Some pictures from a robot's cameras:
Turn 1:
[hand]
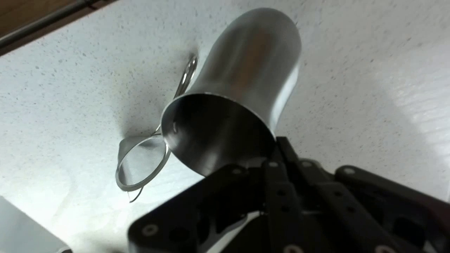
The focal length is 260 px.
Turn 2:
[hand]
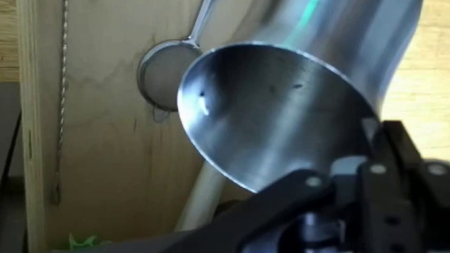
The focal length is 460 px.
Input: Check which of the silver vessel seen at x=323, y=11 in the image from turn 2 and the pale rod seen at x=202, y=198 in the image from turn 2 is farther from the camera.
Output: Comparing how far the silver vessel seen at x=323, y=11 in the image from turn 2 and the pale rod seen at x=202, y=198 in the image from turn 2 are from the camera, the farther is the pale rod.
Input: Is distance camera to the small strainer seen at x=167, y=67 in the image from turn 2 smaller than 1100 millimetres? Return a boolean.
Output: True
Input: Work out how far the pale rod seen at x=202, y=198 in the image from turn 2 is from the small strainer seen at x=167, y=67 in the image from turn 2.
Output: As the crow flies, the pale rod seen at x=202, y=198 in the image from turn 2 to the small strainer seen at x=167, y=67 in the image from turn 2 is 149 millimetres.
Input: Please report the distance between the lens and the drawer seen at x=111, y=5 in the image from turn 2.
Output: The depth of the drawer seen at x=111, y=5 in the image from turn 2 is 449 millimetres.
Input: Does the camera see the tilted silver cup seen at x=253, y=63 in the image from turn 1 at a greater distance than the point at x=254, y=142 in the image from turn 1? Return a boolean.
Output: False
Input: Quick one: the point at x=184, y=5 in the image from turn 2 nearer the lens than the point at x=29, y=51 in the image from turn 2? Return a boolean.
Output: False
